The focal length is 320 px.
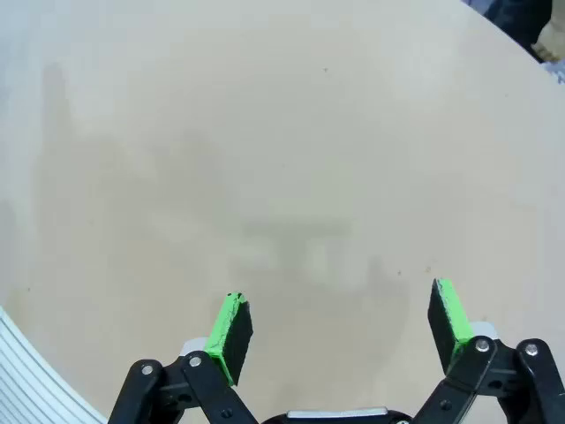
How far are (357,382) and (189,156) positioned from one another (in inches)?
9.35

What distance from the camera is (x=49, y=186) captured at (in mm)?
269

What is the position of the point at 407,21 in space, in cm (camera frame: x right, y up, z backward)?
(14.7, 22.6, -29.5)

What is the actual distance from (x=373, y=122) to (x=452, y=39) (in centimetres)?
16.8

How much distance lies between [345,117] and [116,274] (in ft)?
0.80

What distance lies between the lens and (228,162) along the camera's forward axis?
268mm

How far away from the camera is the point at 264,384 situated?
0.24 meters

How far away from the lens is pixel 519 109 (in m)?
0.28

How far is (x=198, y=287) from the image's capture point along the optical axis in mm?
252

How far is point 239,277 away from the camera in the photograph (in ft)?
0.83

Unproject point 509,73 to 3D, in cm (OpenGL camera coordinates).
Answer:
(27.6, 17.6, -28.3)

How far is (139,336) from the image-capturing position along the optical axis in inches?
9.68

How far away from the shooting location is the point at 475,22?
0.29 meters

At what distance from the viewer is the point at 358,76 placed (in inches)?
11.10

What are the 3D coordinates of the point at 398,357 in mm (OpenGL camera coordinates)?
(100, -113, -239)

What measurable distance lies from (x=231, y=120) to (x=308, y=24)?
139 mm

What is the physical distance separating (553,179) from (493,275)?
0.14 metres

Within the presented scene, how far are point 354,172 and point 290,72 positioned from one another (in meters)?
0.11
